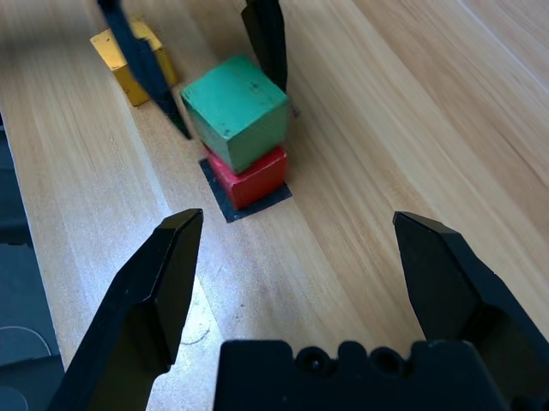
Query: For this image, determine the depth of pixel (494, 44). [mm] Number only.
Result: 294
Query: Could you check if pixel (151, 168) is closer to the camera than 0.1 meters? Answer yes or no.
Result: No.
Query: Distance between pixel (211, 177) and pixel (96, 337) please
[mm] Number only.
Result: 181
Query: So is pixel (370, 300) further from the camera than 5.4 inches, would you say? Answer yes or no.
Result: Yes.
